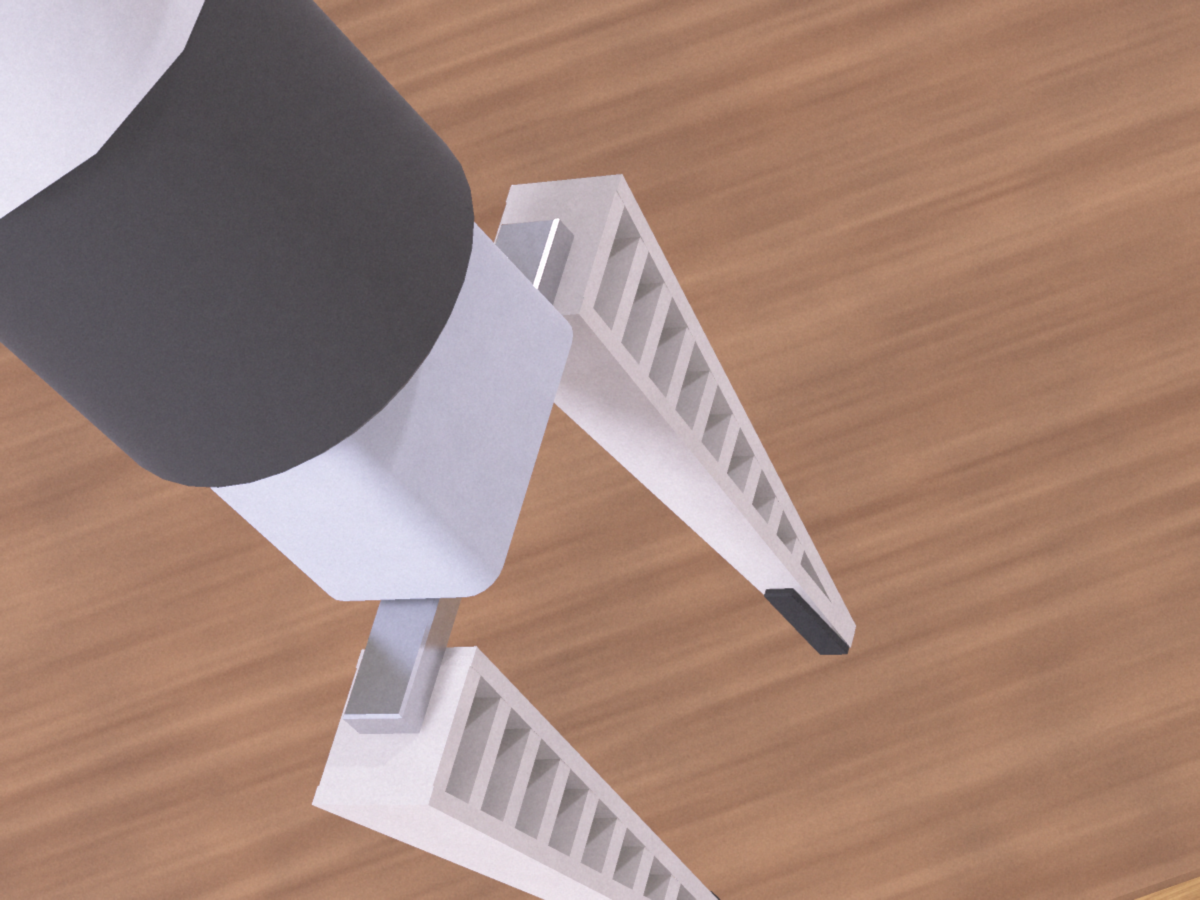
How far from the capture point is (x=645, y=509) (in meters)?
1.03

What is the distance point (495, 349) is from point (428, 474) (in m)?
0.03

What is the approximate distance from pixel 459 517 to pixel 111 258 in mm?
86

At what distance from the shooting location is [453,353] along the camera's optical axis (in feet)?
2.04

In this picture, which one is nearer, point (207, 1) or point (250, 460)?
point (207, 1)

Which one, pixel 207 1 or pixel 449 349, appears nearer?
pixel 207 1

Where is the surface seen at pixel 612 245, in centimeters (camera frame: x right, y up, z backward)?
(0.2, 3.4, -68.2)

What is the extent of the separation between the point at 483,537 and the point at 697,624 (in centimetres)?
40.1

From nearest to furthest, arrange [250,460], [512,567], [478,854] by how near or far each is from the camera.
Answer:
[250,460]
[478,854]
[512,567]

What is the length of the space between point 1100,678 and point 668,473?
0.34 metres

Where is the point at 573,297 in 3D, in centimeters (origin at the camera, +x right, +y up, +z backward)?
(-0.4, 2.5, -66.5)

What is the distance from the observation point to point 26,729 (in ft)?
3.35

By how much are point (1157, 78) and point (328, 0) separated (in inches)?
8.35

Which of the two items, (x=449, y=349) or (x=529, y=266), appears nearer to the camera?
(x=449, y=349)

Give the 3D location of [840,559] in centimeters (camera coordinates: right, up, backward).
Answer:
(6.0, -2.7, -102.7)

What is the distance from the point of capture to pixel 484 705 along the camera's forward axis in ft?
2.10

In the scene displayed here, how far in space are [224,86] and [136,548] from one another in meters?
0.48

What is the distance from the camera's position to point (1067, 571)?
1.03m

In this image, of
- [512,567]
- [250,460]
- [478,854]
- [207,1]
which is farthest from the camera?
[512,567]

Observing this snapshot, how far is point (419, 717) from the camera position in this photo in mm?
630

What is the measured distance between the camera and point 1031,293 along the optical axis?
3.396 feet

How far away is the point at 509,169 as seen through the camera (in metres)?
1.04

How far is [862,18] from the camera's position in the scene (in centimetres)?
104.4
